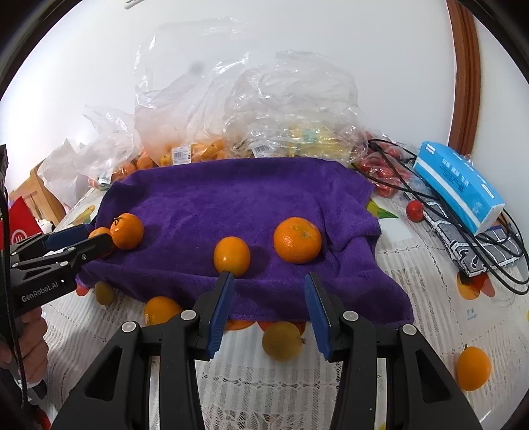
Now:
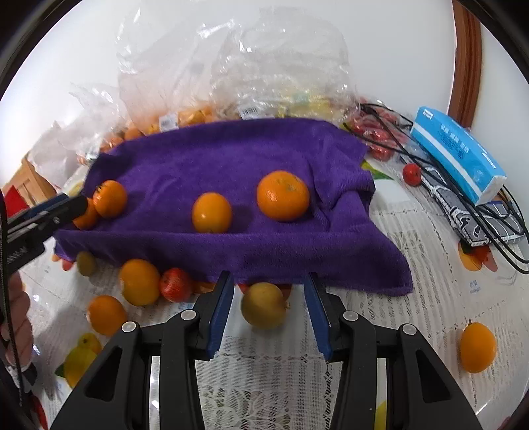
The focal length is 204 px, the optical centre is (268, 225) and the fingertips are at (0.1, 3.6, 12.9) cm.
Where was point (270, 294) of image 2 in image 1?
[289, 332]
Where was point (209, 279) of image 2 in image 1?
[231, 317]
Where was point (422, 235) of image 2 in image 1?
[423, 270]
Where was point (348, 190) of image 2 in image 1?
[357, 236]
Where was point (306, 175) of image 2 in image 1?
[317, 217]
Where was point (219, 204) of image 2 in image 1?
[239, 248]
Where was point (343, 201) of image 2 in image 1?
[352, 246]
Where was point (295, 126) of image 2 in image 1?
[306, 165]
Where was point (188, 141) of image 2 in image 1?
[202, 176]
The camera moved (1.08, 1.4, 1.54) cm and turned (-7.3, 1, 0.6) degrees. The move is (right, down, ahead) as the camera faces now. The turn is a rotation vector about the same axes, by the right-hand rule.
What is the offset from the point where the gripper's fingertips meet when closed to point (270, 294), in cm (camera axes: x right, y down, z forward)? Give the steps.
Same point in image 1: (289, 332)
Lens distortion: too large to triangulate
Depth ≈ 10.8 cm
Right of the camera = (x − centre x) × depth / focal length = (270 − 268) × 10.8 / 204 = 0.1 cm
Down from the camera = (y − centre y) × depth / focal length = (294 − 225) × 10.8 / 204 = 3.7 cm
From the fingertips = (right, down, depth) − fingertips = (0.1, 3.7, 10.8) − (0.1, 3.6, 12.9) = (0.0, 0.1, -2.1) cm
Between the fingers? yes
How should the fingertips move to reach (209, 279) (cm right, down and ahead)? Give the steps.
Same point in image 1: (231, 317)
Lens distortion: small
Without the rotation = (231, 317) rotated by (7.3, -1, -0.6) degrees = (230, 288)
Shift in x = 230 − 209 = 21 px
Pixels from centre = 230 − 268 = -38 px
Depth = (focal length × move right − pixels from centre × move ahead) / shift = (204 × 1.08 − (-38) × 1.54) / 21 = (220.32 − (-58.52)) / 21 = 278.84 / 21 = 13.3 cm
Right of the camera ≈ -4.0 cm
Down from the camera ≈ 3.7 cm
From the fingertips = (right, down, depth) − fingertips = (-4.0, 3.7, 13.3) − (0.1, 3.6, 12.9) = (-4.1, 0.1, 0.4) cm
Between the fingers? maybe
